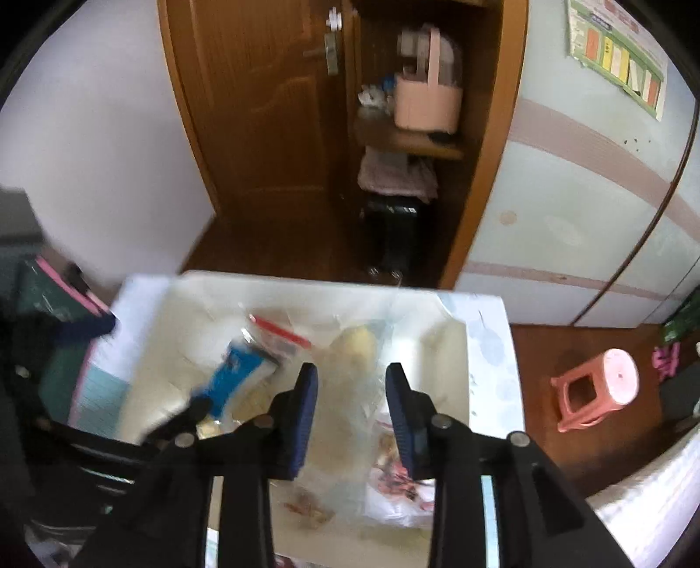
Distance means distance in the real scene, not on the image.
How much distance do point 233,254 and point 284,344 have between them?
1.18 metres

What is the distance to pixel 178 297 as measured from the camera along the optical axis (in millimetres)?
262

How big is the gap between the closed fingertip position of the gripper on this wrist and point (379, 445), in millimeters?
122

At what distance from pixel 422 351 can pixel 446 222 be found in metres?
0.59

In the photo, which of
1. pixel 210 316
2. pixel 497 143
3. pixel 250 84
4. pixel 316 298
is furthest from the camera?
pixel 250 84

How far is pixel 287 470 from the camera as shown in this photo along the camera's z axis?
2.59 inches

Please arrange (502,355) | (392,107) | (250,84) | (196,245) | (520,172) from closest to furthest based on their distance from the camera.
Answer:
(502,355) → (520,172) → (392,107) → (250,84) → (196,245)

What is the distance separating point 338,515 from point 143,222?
4.211 feet

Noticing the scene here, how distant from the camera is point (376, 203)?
90.8cm

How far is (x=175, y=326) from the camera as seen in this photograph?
0.26 meters

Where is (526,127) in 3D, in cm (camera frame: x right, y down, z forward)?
(39.0, -38.5, 40.2)

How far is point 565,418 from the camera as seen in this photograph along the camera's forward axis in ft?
2.40

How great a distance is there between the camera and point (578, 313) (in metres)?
0.93

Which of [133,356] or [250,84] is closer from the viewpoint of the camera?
[133,356]

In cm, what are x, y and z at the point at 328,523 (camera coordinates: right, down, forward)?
(-2.1, 21.6, 19.2)

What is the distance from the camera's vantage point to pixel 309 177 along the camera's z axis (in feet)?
4.16

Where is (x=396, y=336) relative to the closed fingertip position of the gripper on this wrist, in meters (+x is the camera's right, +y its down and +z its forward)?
(0.051, 0.005, 0.177)

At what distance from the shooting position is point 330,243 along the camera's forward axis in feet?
4.38

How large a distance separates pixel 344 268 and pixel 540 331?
995 millimetres

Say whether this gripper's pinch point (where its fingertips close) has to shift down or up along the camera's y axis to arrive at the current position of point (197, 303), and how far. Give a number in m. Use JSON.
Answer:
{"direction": "up", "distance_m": 0.034}

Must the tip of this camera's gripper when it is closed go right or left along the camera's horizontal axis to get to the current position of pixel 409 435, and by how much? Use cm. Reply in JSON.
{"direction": "right", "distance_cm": 1.8}

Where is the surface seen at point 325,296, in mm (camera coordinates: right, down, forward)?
(-25, -4, 266)

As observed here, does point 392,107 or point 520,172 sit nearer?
point 520,172

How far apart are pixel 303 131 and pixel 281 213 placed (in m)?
0.53

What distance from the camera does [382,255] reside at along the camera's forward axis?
111.6 centimetres

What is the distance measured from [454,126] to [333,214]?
0.95 meters

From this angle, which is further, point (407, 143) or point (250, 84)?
point (250, 84)
